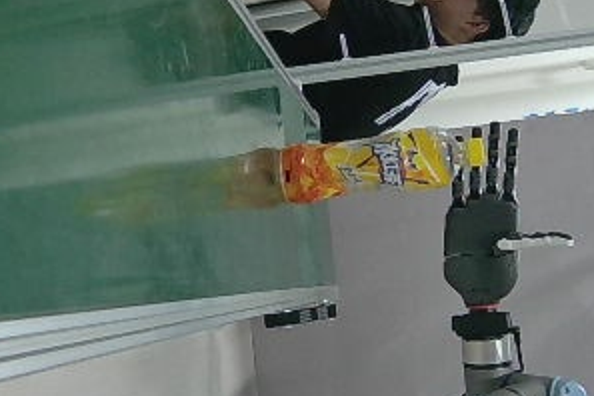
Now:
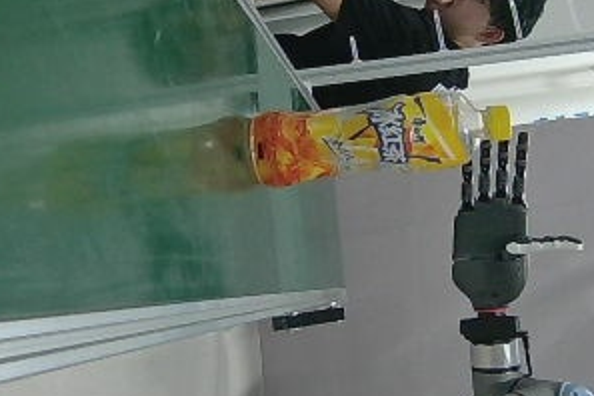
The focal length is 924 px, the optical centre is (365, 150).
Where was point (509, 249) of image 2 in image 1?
[499, 245]
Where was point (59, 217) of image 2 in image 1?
[51, 216]
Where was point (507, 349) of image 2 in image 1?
[498, 344]
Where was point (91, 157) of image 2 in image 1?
[82, 156]
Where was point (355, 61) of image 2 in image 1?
[344, 58]
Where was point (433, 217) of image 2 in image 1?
[423, 214]
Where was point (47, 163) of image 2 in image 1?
[39, 163]
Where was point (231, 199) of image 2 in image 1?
[222, 197]
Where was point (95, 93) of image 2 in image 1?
[86, 92]
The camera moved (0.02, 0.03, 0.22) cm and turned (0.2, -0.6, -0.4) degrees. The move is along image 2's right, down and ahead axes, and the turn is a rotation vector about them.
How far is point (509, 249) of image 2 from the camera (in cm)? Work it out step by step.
Match in image 1: (499, 245)
Lens distortion: small
With the camera's turn undone = (499, 245) rotated by (-0.2, 0.6, 0.4) degrees = (508, 249)
Disparity in x = 508 - 509 = -1 px, too small to triangulate
Depth by eye ≈ 132.6 cm
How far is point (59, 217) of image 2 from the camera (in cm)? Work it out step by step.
Match in image 1: (51, 216)
Lens distortion: small
With the camera's turn undone = (51, 216) rotated by (-0.2, 0.6, 0.4) degrees = (61, 217)
Disparity in x = 61 - 59 = 2 px, too small to triangulate
Depth by eye ≈ 33.5 cm
